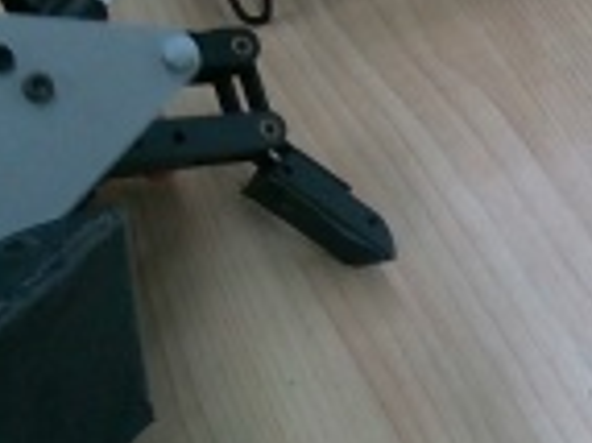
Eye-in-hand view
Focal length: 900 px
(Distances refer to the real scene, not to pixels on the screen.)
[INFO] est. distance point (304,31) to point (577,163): 10.7 cm
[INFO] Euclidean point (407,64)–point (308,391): 11.1 cm
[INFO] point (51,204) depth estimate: 16.3 cm
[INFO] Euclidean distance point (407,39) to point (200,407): 13.3 cm
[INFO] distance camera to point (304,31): 31.0 cm
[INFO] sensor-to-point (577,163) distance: 25.4 cm
